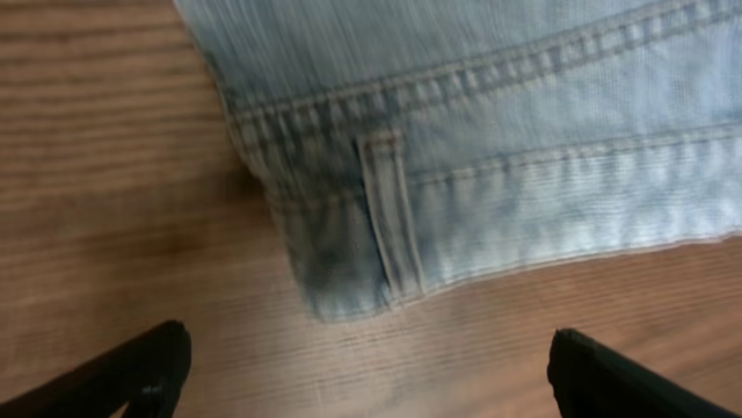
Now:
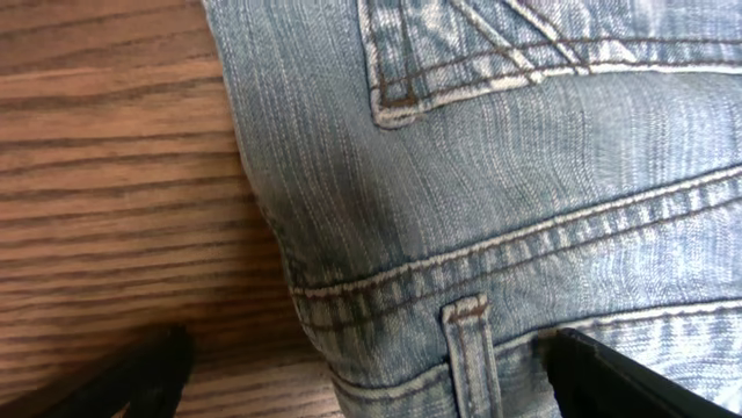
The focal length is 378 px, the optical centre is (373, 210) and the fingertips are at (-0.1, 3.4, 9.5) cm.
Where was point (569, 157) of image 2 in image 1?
[481, 7]
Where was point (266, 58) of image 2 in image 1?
out of view
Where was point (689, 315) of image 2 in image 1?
[588, 156]
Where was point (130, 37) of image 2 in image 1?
out of view
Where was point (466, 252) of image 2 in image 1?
[379, 86]
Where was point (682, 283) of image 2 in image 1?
[580, 127]
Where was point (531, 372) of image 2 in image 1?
[446, 206]
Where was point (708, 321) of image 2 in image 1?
[604, 161]
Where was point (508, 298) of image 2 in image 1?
[422, 134]
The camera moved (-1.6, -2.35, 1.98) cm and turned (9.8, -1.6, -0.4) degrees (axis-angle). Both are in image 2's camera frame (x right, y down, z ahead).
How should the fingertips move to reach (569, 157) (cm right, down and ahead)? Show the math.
In image 1: (481, 7)
Lens distortion: small
With the camera's turn undone = (481, 7) rotated by (-9.8, 1.6, 0.4) degrees = (485, 83)
Disparity in x = 485 - 569 = -84 px
Pixels from centre = 485 - 373 = 112 px
Depth = (focal length · move right - pixels from centre · move ahead) / disparity = (378 · (-1.6) - 112 · 1.98) / (-84) = (-604.8 - 221.76) / (-84) = -826.56 / (-84) = 9.8 cm
Right of the camera = (x - centre x) · depth / focal length = (569 - 373) · 9.8 / 378 = 5.1 cm
Down from the camera = (y - centre y) · depth / focal length = (157 - 210) · 9.8 / 378 = -1.4 cm
Offset = (right, down, depth) - fingertips = (5.1, -1.4, 9.8) - (-0.1, 3.4, 9.5) = (5.2, -4.8, 0.3) cm
Would the fingertips close on that exact spot? no
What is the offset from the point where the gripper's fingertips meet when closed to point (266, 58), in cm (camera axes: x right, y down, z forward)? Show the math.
In image 1: out of view, so can't triangulate
Estimated depth ≈ 9.3 cm
Right of the camera = (x - centre x) · depth / focal length = (266 - 373) · 9.3 / 378 = -2.6 cm
Down from the camera = (y - centre y) · depth / focal length = (58 - 210) · 9.3 / 378 = -3.7 cm
Offset = (right, down, depth) - fingertips = (-2.6, -3.7, 9.3) - (-0.1, 3.4, 9.5) = (-2.5, -7.1, -0.2) cm
Would the fingertips close on that exact spot? no
